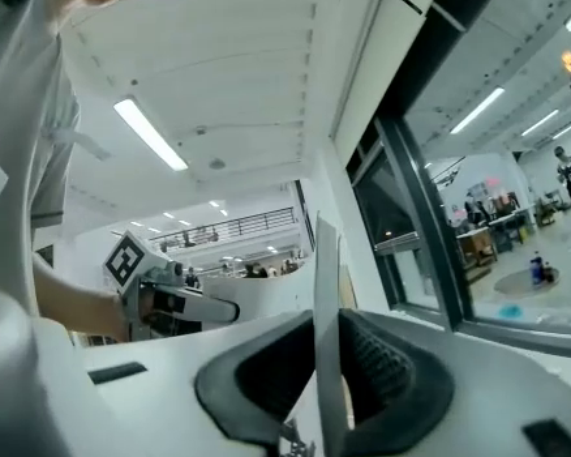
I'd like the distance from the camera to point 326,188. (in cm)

It's roughly 238.3 centimetres from the lens.

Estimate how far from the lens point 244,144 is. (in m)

Roughly 2.644 metres.

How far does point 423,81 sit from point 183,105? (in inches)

approx 85.6 inches

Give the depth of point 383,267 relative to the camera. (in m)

Somewhere near 1.943 metres.

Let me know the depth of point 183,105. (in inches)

It's about 69.5 inches away.

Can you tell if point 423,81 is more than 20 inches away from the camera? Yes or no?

yes

